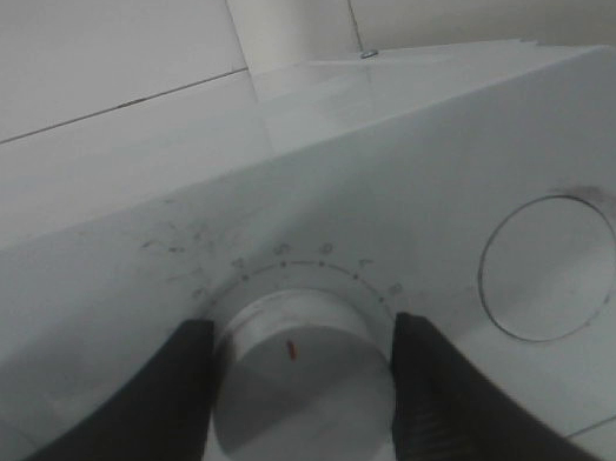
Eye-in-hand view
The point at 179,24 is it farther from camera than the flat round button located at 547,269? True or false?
true
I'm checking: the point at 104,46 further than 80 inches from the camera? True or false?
false
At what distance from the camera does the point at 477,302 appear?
0.135 meters
